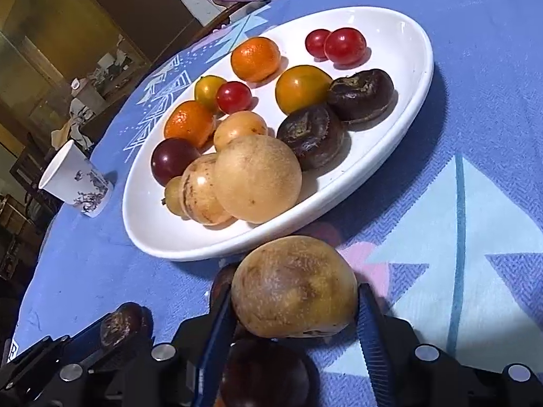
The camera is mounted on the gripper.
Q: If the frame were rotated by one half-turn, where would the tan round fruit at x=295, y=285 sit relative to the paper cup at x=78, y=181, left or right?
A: left
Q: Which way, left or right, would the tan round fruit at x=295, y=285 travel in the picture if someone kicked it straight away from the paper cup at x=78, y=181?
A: right
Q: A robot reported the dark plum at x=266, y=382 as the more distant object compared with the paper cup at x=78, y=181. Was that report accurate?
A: no
